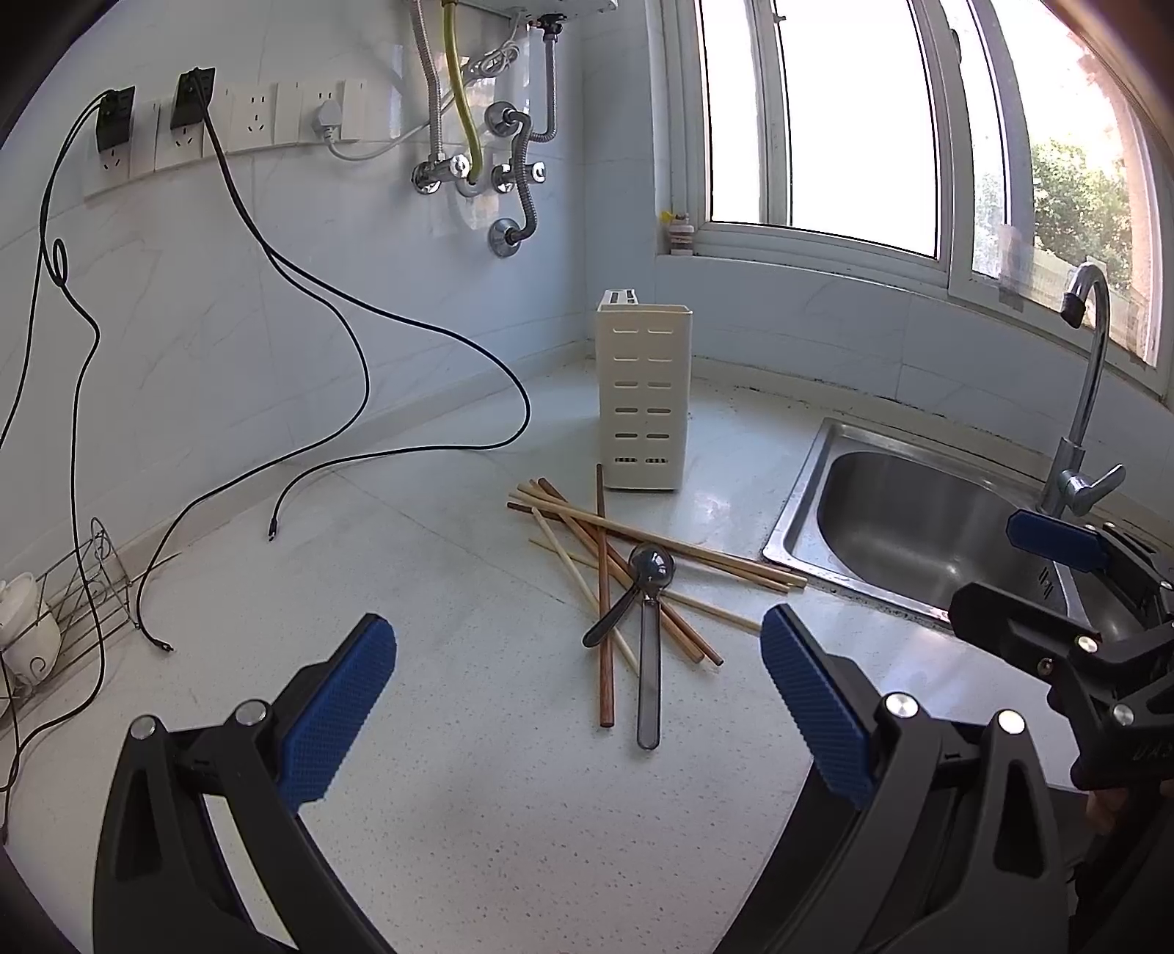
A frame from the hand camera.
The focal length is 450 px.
- need width of the cream slotted utensil holder
I need it in centimeters.
- Around 7.7 centimeters across.
- At what distance from the camera does the steel sink appear, in centimeters?
- 51.6 centimeters, roughly.
- How far apart are the steel sink @ x=918, y=529 and the cream slotted utensil holder @ x=644, y=390 in real space, point to point, in centimeters?
- 47.8 centimeters
